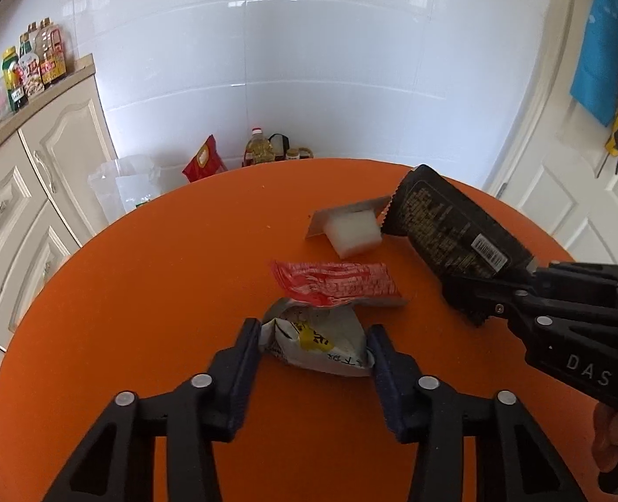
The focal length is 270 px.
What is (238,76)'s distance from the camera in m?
0.593

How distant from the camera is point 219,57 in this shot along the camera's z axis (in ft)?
1.796

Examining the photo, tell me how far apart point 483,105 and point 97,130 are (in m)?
1.085

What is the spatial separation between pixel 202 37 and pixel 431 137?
2.273 ft

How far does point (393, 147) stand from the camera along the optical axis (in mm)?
740

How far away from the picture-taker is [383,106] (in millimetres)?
639

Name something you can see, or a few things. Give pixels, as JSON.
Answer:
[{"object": "crumpled white snack wrapper", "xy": [322, 348]}, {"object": "red bag", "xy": [205, 159]}, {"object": "clear plastic bag", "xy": [123, 182]}, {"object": "round orange table", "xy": [136, 304]}, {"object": "peeled lid", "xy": [354, 234]}, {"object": "white door", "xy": [577, 198]}]

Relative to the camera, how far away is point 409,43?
1.587 ft

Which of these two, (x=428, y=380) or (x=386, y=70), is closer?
(x=428, y=380)

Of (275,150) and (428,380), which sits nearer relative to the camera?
(428,380)

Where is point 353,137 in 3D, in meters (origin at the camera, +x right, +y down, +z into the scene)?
(0.126, -0.325, 0.726)

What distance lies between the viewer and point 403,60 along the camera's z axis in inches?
20.67

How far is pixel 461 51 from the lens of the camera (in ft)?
1.535

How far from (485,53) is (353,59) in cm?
36.2

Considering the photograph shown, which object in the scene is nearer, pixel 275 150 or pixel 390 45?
pixel 390 45

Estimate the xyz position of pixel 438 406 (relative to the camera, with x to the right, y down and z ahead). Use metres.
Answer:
(0.036, 0.044, 0.062)

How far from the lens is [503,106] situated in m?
0.558

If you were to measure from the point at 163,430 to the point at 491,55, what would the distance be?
2.804 ft
